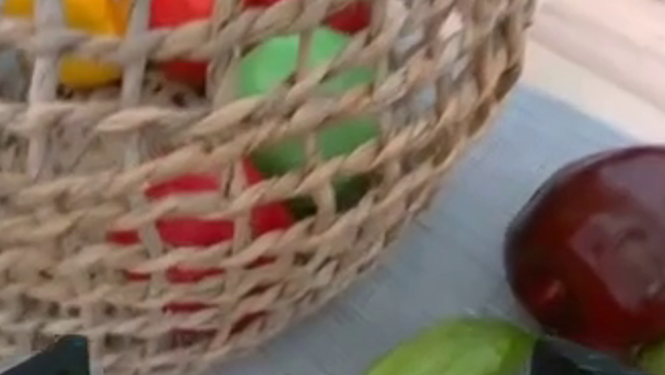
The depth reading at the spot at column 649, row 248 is 0.241 m.
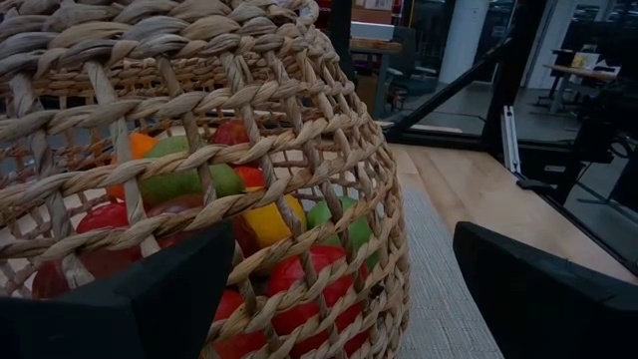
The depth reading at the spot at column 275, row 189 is 0.152 m.
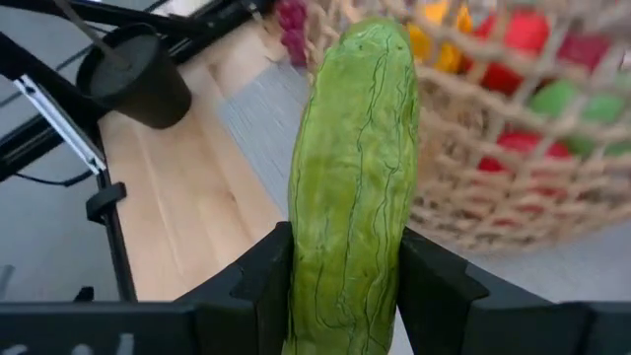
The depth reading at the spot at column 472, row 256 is 0.283 m.
